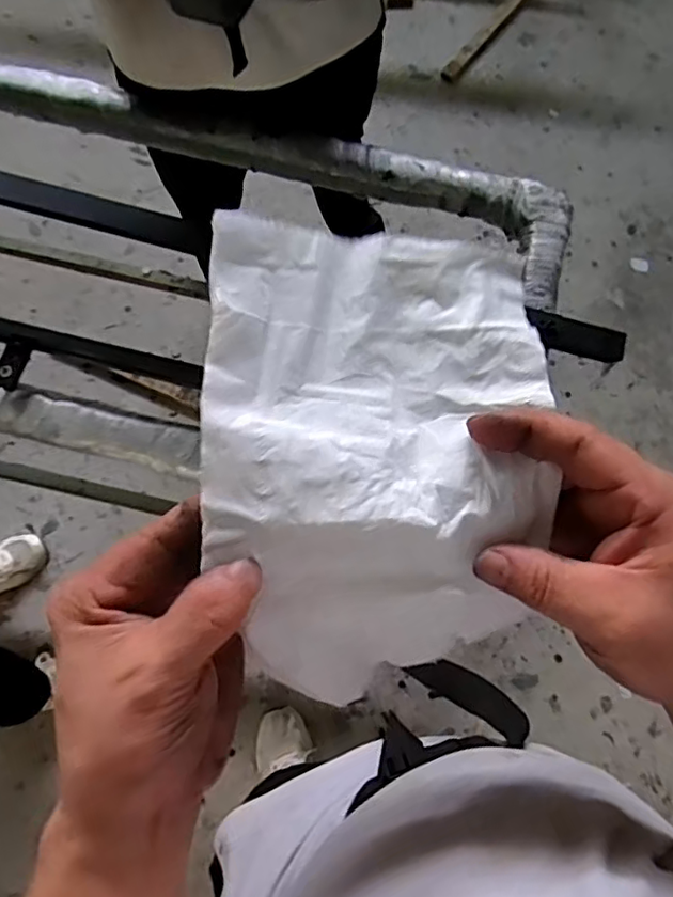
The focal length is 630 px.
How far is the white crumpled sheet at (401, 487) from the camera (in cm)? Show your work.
Opposite edges: (333, 235), (337, 707)
Real size ≈ 22.5 cm
Apparent size = √((337 - 333)² + (707 - 235)²) = 472 px
Depth = focal length × real size / apparent size = 630 × 22.5 / 472 = 30.0 cm
